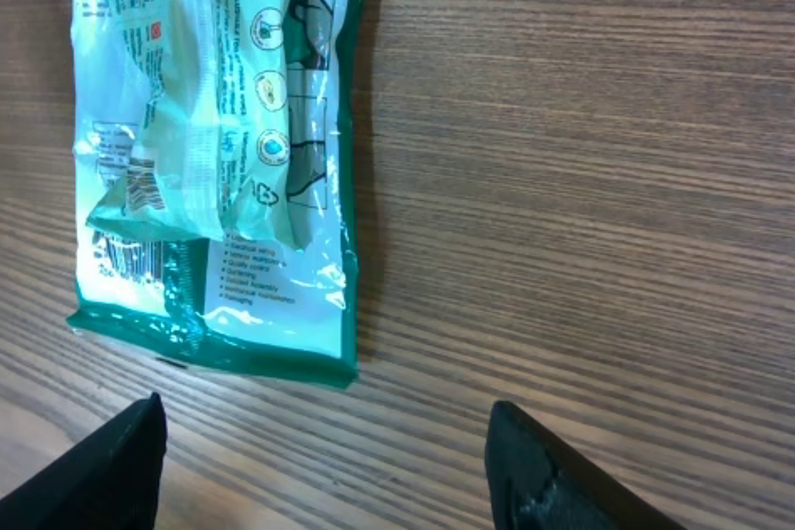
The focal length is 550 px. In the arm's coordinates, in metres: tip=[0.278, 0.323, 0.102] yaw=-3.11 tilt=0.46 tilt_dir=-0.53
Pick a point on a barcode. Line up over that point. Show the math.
Barcode: at (141, 188)
Spot straight below the gripper: (448, 271)
Error right in the picture ≈ -0.097 m
Error up in the picture ≈ 0.030 m
Picture right, in the arm's axes = (cos(yaw), sin(yaw)) = (cos(-3.11), sin(-3.11)) = (-1.000, -0.032)
Picture up, in the arm's axes = (-sin(yaw), cos(yaw)) = (0.032, -1.000)
Move = error right × picture right + error up × picture up = -0.097 × (-1.000, -0.032) + 0.030 × (0.032, -1.000) = (0.098, -0.027) m
New position = tip + move = (0.278, 0.323) + (0.098, -0.027) = (0.376, 0.296) m
Length of the move = √(0.098² + (-0.027)²) = 0.102 m
Lined up already (within 0.02 m)? 0.102 ≥ 0.02, so no
